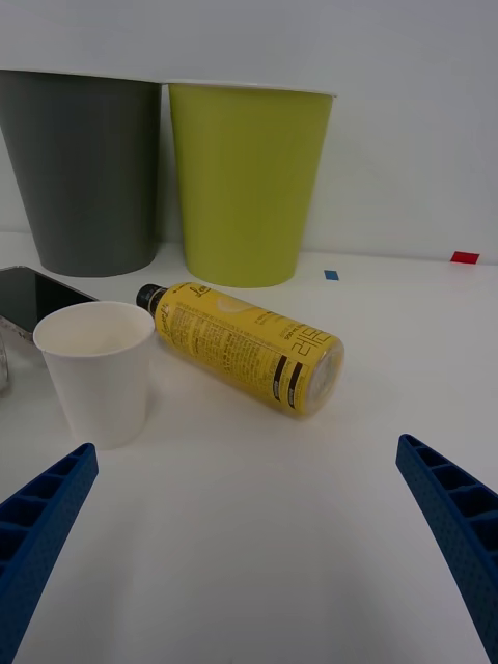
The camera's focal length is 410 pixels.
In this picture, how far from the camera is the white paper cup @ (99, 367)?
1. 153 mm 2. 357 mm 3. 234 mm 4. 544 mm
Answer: 3. 234 mm
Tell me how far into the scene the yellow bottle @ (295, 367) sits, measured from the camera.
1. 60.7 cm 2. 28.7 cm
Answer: 2. 28.7 cm
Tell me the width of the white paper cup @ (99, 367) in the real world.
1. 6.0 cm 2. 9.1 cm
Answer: 1. 6.0 cm
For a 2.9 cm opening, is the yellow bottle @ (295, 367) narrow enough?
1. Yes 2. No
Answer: 2. No
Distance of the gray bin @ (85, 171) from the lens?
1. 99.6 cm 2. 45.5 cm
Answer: 2. 45.5 cm
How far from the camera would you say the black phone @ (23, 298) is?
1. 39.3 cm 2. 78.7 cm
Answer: 1. 39.3 cm
